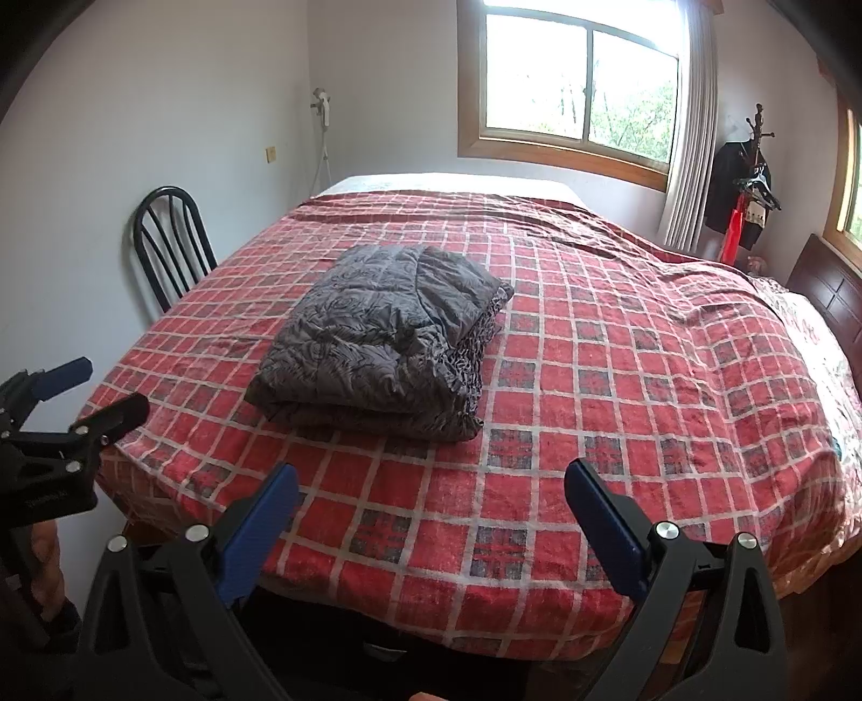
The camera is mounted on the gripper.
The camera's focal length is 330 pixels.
Length of the straight line joining the red plaid cloth near 635,358 and the grey quilted garment near 381,349, in inches?

13.2 inches

What's the grey quilted garment's width, in inches?

7.9 inches

